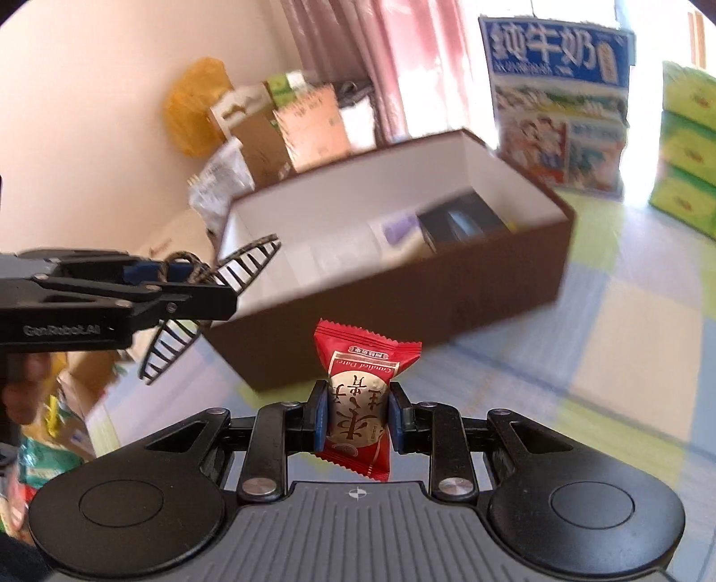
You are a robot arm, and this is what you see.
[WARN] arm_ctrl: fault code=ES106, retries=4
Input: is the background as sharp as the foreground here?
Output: No, the background is noticeably blurrier than the gripper up front.
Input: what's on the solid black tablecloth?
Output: The tablecloth isn't black, it's pale multicolour checks.
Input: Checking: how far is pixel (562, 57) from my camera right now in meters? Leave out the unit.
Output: 0.271
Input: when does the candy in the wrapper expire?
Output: Can't tell the expiry date from this photo.
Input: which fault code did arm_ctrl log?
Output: ES106
